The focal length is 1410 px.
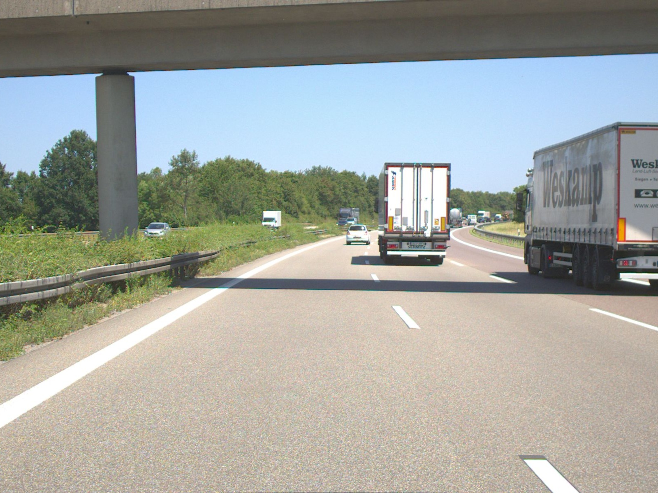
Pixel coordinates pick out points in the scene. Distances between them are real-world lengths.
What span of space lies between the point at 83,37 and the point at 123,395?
949 inches

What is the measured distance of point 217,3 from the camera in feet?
107

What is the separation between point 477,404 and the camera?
1213 cm

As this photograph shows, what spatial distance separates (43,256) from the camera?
20.6m

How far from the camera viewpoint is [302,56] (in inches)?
1362

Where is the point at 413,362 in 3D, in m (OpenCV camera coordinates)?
(0.94, 1.29, 15.65)

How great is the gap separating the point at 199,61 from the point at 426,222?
20843 mm

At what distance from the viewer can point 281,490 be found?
26.3 feet

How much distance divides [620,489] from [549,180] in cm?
3759

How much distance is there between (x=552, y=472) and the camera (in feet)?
29.0

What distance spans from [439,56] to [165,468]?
27008 mm

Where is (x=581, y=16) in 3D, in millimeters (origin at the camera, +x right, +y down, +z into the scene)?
(5997, -5423, 33432)

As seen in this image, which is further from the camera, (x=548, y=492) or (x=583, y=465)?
(x=583, y=465)

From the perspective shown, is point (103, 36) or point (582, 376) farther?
point (103, 36)

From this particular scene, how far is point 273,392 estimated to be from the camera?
1275cm

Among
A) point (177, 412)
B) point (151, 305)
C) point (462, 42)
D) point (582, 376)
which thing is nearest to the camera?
point (177, 412)

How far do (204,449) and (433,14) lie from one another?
25239mm

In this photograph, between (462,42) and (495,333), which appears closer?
(495,333)

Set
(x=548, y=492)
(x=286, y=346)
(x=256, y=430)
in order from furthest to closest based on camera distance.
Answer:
(x=286, y=346) → (x=256, y=430) → (x=548, y=492)

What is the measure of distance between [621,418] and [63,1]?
967 inches

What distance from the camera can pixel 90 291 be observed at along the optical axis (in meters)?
23.6

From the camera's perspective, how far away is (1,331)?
1687cm

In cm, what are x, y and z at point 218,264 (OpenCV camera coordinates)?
(-345, 55, 4376)
